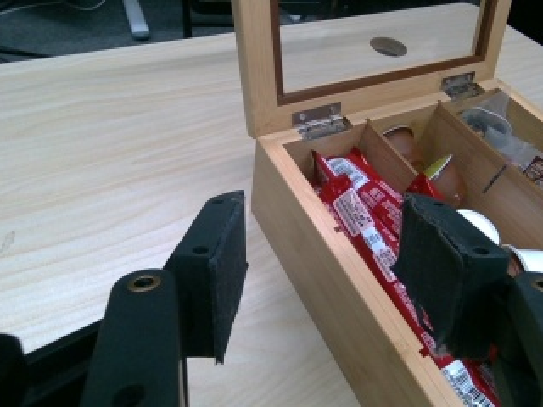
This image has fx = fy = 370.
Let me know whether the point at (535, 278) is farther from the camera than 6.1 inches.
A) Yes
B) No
B

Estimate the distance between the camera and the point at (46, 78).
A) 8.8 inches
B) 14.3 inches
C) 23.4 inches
B

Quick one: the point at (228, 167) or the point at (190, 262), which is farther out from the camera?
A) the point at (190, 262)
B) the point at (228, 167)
B

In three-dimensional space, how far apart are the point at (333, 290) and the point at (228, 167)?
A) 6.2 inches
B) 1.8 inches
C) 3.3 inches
A

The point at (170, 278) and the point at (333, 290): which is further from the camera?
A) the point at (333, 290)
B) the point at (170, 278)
A

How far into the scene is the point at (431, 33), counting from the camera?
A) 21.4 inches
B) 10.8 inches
B

